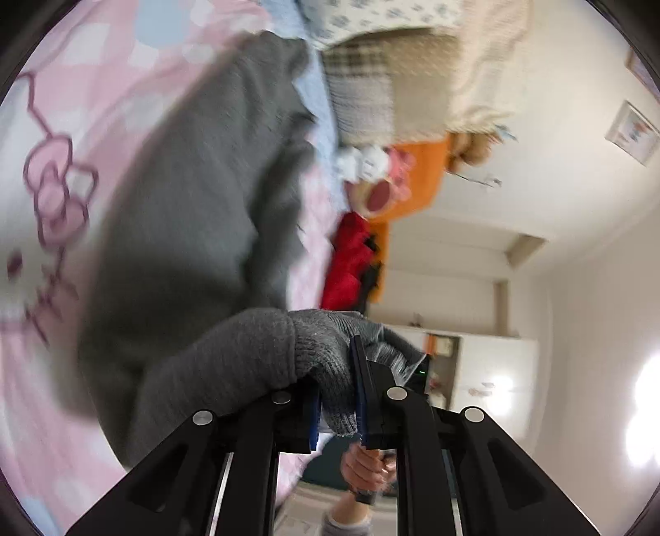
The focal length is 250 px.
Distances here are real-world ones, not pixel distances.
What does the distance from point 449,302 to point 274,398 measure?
9.492 feet

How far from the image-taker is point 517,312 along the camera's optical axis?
2.249m

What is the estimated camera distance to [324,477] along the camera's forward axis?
230.1cm

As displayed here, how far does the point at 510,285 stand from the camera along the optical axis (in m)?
2.365

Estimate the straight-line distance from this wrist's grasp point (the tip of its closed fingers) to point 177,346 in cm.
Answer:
12.4

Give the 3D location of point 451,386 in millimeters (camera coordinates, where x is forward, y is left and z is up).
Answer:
(2103, -1147, -969)

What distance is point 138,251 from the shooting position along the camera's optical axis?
126 millimetres

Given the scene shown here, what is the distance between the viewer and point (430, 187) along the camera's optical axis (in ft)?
3.738

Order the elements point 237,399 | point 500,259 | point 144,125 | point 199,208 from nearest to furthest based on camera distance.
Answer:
point 237,399
point 144,125
point 199,208
point 500,259

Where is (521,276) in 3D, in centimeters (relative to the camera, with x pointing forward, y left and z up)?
(236.8, -222.3, 9.9)

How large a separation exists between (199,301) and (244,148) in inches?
5.90

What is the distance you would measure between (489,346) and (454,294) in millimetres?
744

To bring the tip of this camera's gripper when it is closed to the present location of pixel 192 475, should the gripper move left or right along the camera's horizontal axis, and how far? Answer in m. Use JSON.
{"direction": "left", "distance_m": 0.035}

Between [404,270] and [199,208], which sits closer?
[199,208]

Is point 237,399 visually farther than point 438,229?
No

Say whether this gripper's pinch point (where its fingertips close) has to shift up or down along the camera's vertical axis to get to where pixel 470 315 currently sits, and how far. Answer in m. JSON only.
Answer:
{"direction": "down", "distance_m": 0.306}

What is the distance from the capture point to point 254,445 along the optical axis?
0.056 metres

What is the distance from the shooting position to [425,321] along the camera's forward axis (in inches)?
102.12

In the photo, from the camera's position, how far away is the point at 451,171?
1098 millimetres

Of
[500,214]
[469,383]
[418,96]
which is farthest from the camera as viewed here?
[469,383]

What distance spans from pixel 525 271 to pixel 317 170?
2907 millimetres

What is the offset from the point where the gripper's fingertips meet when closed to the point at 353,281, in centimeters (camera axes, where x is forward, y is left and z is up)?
(53.8, -5.8, 4.3)

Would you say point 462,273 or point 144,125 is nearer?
point 144,125

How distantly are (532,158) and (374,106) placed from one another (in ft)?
3.761

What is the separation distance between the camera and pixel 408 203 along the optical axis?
1.239m

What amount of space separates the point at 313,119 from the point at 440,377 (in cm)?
241.9

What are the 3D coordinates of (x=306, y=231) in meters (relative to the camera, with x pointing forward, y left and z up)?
(0.457, 0.045, 0.099)
